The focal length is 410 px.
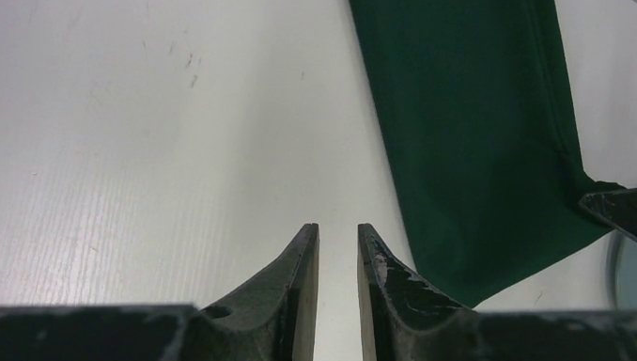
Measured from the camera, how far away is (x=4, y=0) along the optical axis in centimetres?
28.4

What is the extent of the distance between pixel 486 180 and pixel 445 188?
0.160ft

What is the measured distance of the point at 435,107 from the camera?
0.382 m

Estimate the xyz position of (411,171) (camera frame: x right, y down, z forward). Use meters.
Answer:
(0.088, -0.008, 0.376)

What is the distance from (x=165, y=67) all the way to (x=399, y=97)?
0.201 meters

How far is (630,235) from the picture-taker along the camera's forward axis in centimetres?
31.7

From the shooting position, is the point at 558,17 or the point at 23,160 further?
the point at 558,17

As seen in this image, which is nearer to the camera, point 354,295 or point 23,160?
point 23,160

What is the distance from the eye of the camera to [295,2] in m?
0.349

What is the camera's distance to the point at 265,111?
0.340m

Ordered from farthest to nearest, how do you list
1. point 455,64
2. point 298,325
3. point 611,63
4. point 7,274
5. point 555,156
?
point 611,63 → point 555,156 → point 455,64 → point 7,274 → point 298,325

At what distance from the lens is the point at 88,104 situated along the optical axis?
0.984 feet

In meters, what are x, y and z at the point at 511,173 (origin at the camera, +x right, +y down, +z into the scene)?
(0.201, -0.007, 0.410)

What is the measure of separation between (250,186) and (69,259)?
5.41 inches

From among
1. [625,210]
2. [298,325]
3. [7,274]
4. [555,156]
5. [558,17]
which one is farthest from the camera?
[558,17]

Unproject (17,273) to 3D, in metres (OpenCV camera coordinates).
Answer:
(-0.204, 0.063, 0.286)

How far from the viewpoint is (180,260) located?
32.0 cm

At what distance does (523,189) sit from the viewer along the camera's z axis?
41.3 cm

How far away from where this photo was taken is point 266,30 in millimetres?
341

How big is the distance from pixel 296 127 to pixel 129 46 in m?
0.139

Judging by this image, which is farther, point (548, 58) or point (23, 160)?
point (548, 58)

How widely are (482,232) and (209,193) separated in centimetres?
26.4

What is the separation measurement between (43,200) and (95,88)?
86mm
